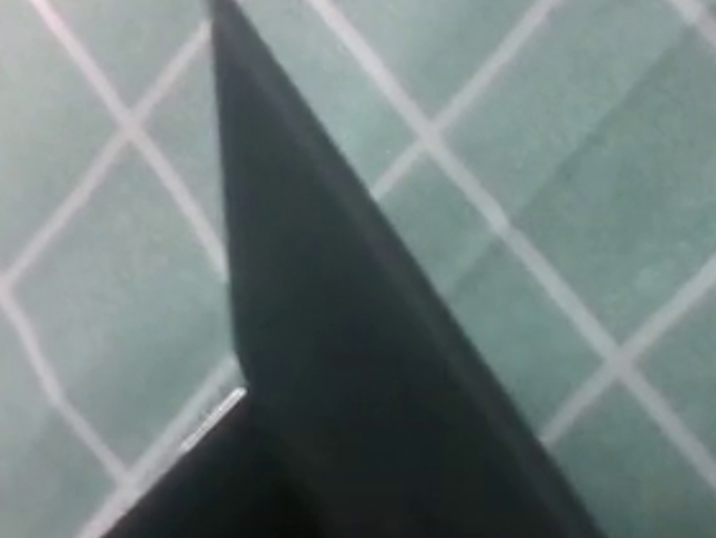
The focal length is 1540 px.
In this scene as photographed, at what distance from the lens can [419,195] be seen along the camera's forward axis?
0.857 feet

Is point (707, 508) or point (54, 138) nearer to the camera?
point (707, 508)

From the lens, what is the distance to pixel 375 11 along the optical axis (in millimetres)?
272

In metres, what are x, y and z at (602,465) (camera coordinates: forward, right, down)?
(0.232, 0.037, 0.030)

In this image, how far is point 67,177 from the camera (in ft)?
1.005

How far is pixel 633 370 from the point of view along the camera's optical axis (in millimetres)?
232

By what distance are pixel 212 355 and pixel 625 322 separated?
81 mm

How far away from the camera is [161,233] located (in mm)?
290

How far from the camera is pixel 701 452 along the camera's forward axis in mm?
223

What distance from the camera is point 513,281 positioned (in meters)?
0.248

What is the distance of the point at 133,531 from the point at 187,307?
54mm

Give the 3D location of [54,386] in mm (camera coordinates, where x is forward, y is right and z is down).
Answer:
(298, -57, 22)

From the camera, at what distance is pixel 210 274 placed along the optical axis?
0.927 ft

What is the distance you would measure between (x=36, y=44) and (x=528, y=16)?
0.110 m

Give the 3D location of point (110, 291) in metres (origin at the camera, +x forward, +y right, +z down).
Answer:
(0.295, -0.046, 0.005)

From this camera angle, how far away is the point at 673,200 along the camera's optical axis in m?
0.234

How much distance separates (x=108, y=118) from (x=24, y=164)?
0.073 ft

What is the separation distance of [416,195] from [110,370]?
0.070 metres

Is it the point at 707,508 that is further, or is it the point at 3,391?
the point at 3,391

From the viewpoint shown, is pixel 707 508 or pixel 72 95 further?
pixel 72 95
